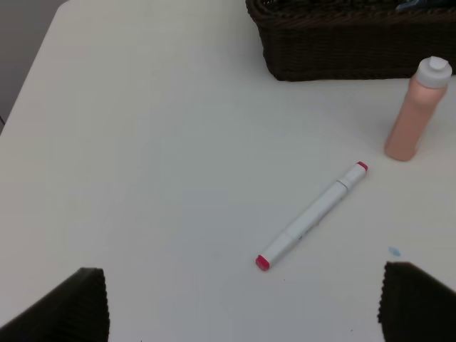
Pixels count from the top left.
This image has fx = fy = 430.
<question>900 mm forward along the gripper axis — would that still leave it short of the dark basket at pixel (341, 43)?
[A] No
[B] Yes</question>
<answer>A</answer>
<question>100 mm forward along the gripper axis — would that still leave it short of the pink bottle?
[A] Yes
[B] No</question>
<answer>A</answer>
<question>400 mm forward along the gripper axis — would that still leave it short of the marker?
[A] Yes
[B] No</question>
<answer>B</answer>
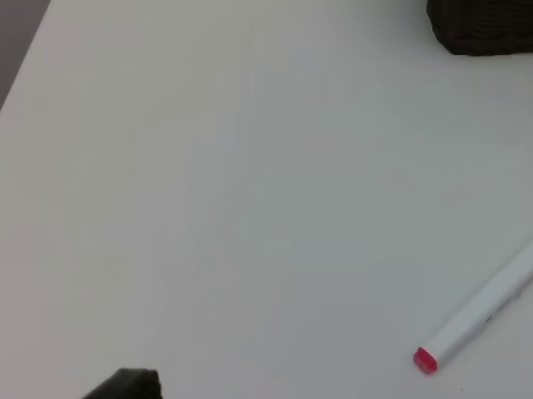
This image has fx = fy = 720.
<question>300 mm forward along the gripper axis — would that still leave it short of the marker?
[A] No
[B] Yes</question>
<answer>A</answer>
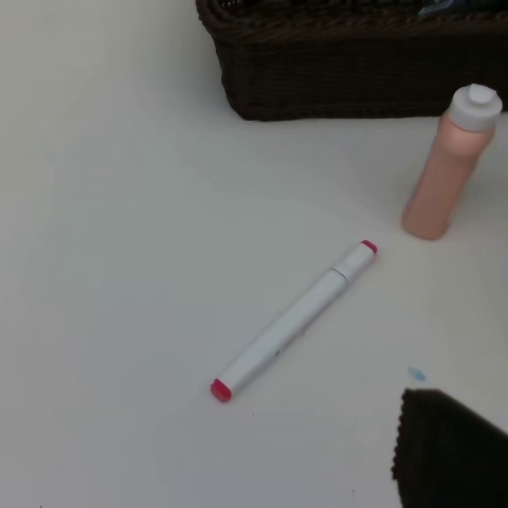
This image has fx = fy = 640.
<question>480 mm forward along the gripper axis — would that still leave it short of the marker?
[A] Yes
[B] No</question>
<answer>B</answer>
